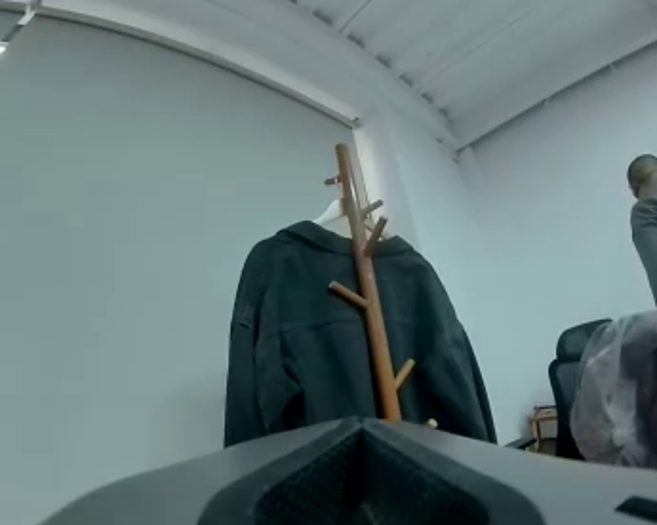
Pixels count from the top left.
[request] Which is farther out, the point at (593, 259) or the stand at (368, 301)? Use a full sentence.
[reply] In terms of distance to the camera, between the point at (593, 259) and the stand at (368, 301) the larger belongs to the point at (593, 259).
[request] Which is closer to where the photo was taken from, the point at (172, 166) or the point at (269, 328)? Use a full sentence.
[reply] Comparing how far the point at (172, 166) and the point at (269, 328) are from the camera, the nearer is the point at (269, 328).
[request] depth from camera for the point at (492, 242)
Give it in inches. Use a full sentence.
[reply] Measured from the camera, the point at (492, 242) is 84.5 inches away.
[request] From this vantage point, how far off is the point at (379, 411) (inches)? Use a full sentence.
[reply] The point at (379, 411) appears at a camera distance of 19.8 inches.
